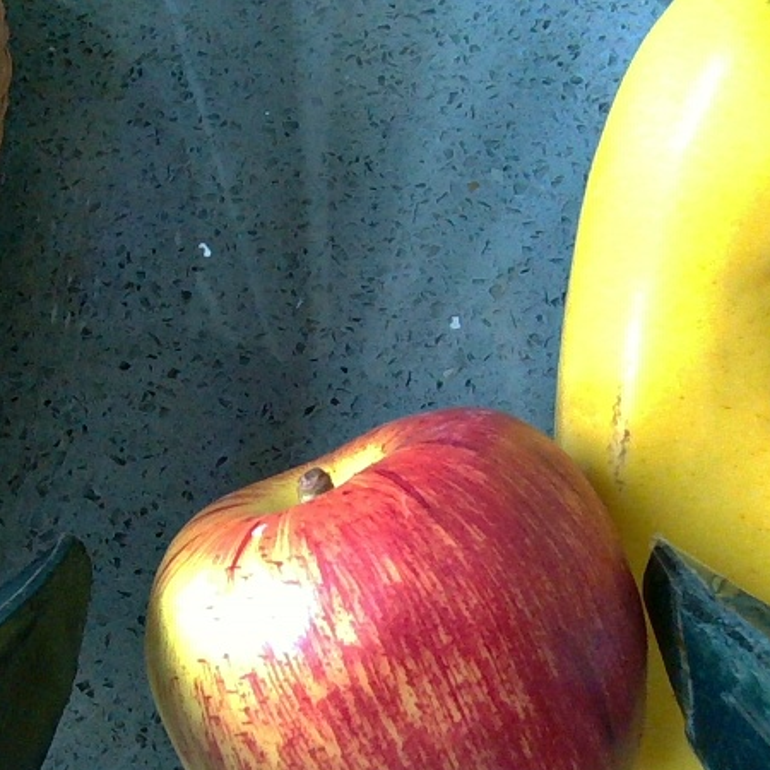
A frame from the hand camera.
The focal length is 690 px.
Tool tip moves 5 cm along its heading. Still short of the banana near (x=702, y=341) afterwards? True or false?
false
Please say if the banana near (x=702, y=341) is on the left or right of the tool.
Right for the banana near (x=702, y=341).
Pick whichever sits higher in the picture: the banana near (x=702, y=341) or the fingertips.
The banana near (x=702, y=341) is higher in the picture.
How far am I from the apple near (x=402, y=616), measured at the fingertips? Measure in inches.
The gap is 1.0 in.
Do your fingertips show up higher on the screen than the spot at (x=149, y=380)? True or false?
False.
